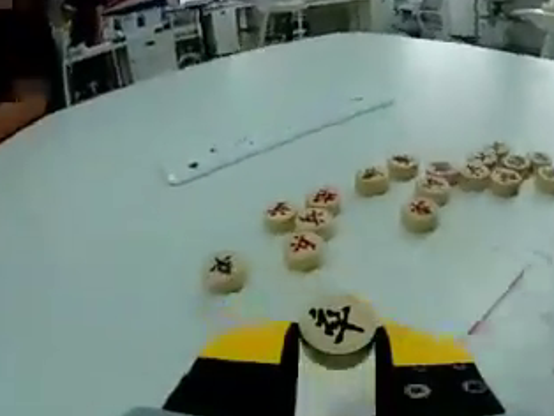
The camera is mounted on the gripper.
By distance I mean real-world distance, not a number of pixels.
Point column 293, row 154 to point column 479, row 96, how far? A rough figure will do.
284 mm
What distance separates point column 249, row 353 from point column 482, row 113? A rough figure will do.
417 mm
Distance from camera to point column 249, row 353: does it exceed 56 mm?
yes
